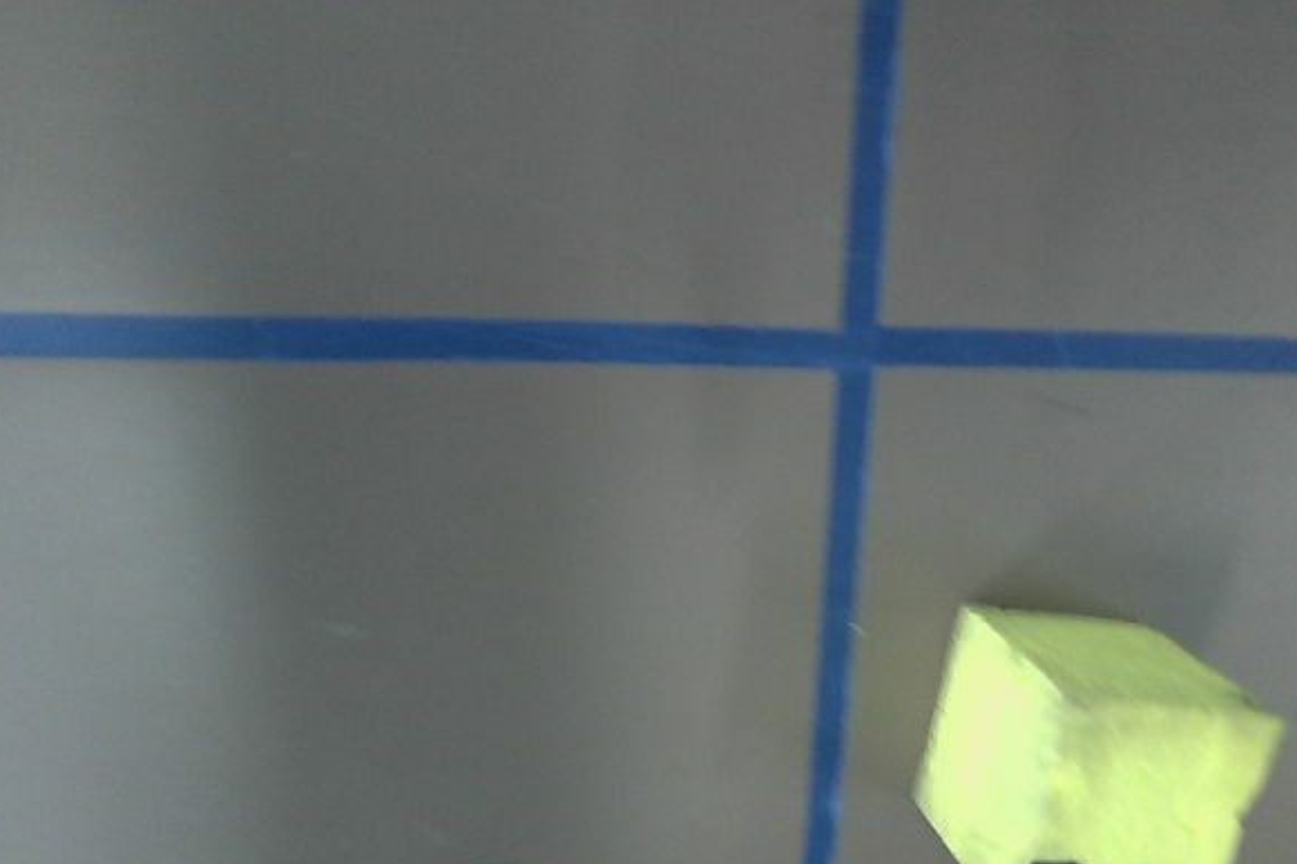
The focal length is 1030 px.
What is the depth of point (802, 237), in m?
0.257
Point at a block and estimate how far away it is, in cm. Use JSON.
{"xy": [1088, 744], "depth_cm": 24.0}
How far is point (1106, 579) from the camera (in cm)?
29.9
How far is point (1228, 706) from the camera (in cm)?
24.5
